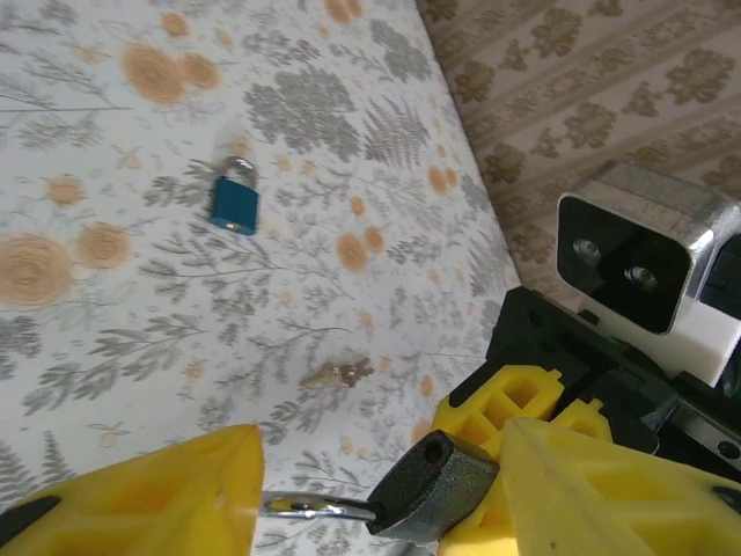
In the real world, how wide is the small blue padlock at pixel x=235, y=199?

That'd be about 3.5 centimetres.

Depth to the small blue padlock at pixel x=235, y=199, please.

That's 34.4 centimetres.

